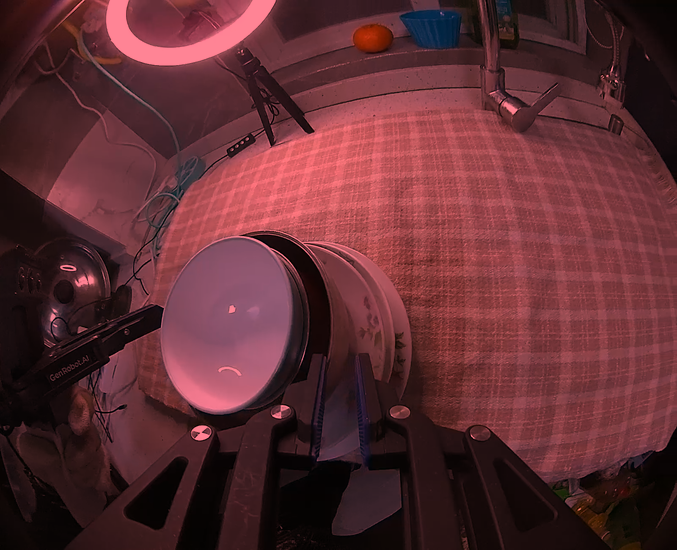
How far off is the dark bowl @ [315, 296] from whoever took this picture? 14.7 cm
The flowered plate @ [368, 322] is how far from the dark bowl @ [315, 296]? 5.3 cm
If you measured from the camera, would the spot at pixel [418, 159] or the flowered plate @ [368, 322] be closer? the flowered plate @ [368, 322]
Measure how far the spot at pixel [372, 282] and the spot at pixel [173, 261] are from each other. 37.2 cm
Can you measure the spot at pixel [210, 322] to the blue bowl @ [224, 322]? 1.3 cm
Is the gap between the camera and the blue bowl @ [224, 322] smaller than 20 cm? yep
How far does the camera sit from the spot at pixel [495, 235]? 21.8 cm
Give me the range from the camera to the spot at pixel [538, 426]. 15.5 cm
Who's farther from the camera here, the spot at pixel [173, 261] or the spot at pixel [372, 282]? the spot at pixel [173, 261]
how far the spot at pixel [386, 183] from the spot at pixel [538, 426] 29.2 cm
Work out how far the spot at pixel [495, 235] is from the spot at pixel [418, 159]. 13.1 cm
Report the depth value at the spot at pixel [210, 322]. 16.4 cm
